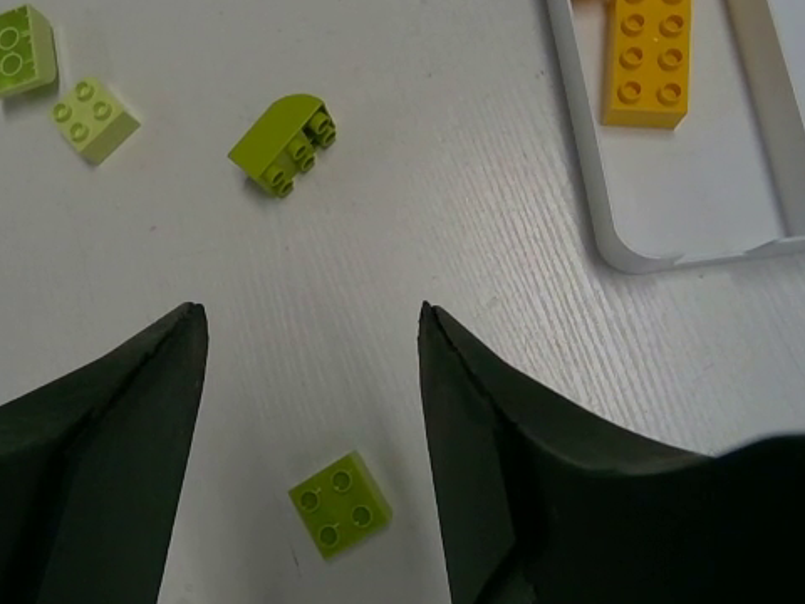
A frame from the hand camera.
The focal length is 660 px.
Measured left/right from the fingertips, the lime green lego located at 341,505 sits 0.7 centimetres right.
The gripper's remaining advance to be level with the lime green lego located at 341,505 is 0.7 centimetres.
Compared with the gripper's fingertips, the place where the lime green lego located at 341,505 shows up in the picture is lower.
